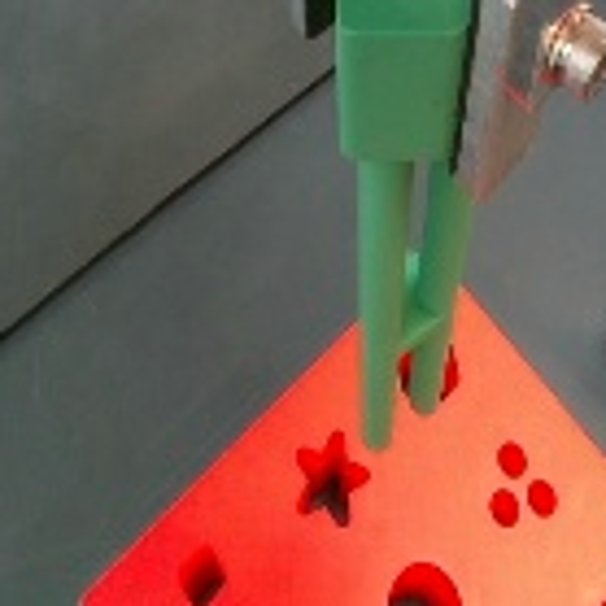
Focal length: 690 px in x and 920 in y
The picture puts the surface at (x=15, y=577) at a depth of 37.9 cm.
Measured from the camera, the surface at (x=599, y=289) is 44.3 cm away.
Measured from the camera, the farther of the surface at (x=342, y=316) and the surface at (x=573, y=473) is the surface at (x=342, y=316).
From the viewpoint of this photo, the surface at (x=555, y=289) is 44.3 cm away.
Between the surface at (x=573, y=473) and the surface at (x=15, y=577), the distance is 29.1 cm.
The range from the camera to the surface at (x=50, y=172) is 40.9 cm.
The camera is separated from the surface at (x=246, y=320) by 43.7 cm.
